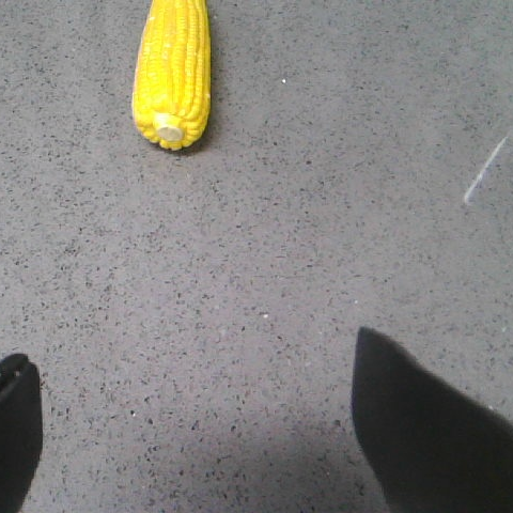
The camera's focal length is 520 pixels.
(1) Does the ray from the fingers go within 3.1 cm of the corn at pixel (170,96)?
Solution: No
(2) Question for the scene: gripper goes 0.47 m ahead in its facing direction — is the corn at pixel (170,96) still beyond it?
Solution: No
